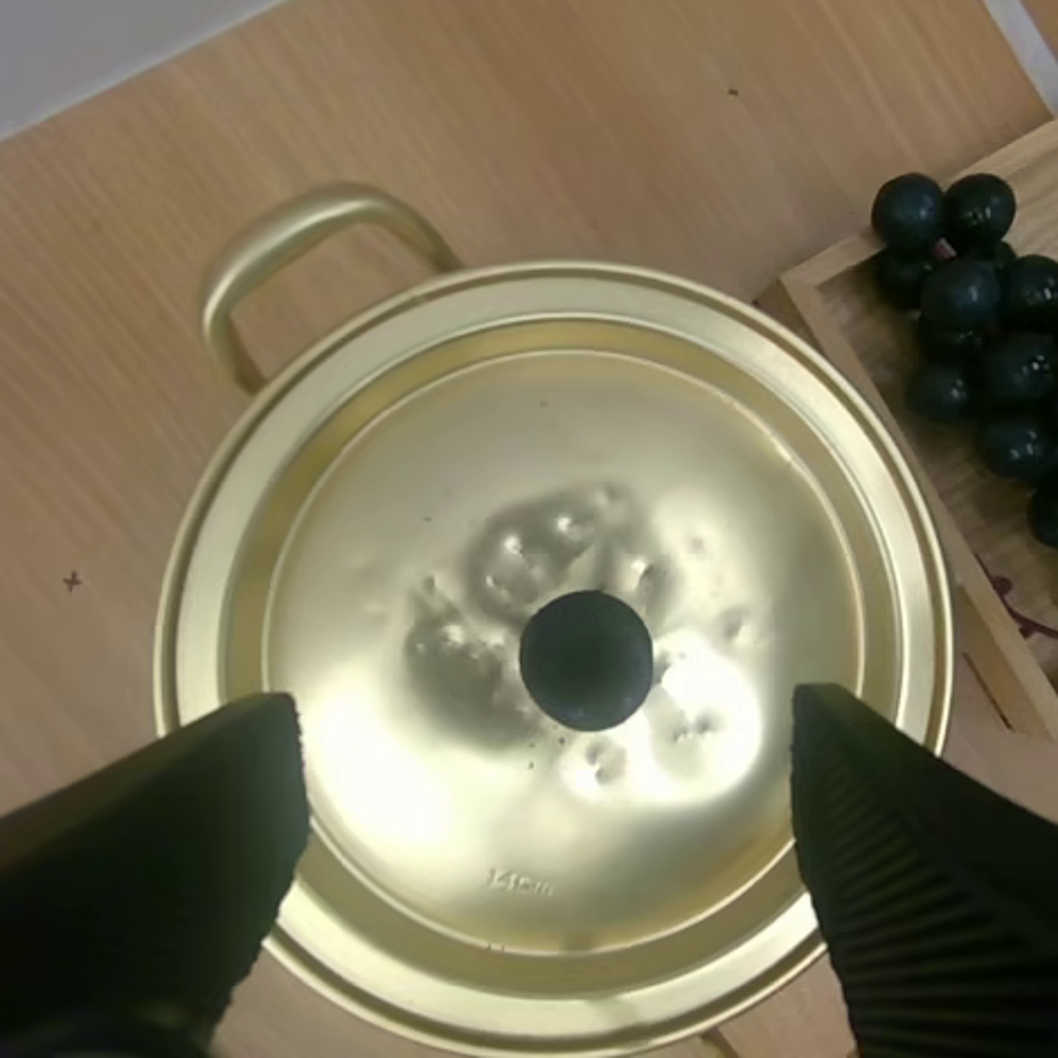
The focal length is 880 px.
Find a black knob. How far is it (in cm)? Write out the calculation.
Pixel: (586, 658)
Endpoints: (586, 590), (586, 730)
Size in pixels = 730 - 590 = 140 px
True size: about 2.6 cm
Distance from the camera = focal length * true size / size in pixels = 880 * 2.6 / 140 = 16.3 cm
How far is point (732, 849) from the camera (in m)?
0.20
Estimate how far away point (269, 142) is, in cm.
25.5
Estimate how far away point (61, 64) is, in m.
0.25
